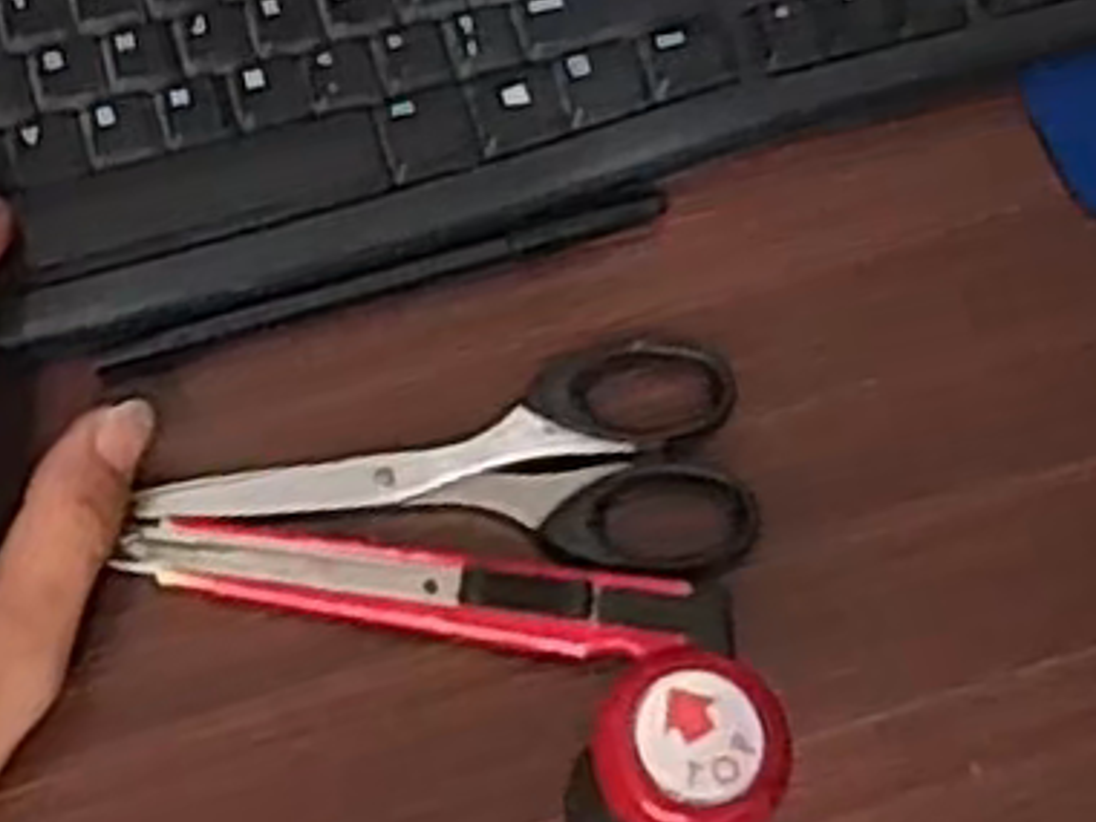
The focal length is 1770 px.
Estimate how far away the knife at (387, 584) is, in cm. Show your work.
Edges: (114, 556), (731, 632)
Real size across the view ≈ 14.0 cm
Apparent size = √((731 - 114)² + (632 - 556)²) = 622 px
Depth = focal length × real size / apparent size = 1770 × 14.0 / 622 = 39.8 cm
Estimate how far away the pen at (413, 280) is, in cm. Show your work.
Edges: (97, 366), (668, 201)
Real size across the view ≈ 14.8 cm
Apparent size = √((668 - 97)² + (366 - 201)²) = 594 px
Depth = focal length × real size / apparent size = 1770 × 14.8 / 594 = 44.1 cm
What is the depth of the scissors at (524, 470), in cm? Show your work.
Edges: (143, 490), (753, 549)
Real size across the view ≈ 14.5 cm
Apparent size = √((753 - 143)² + (549 - 490)²) = 613 px
Depth = focal length × real size / apparent size = 1770 × 14.5 / 613 = 41.9 cm
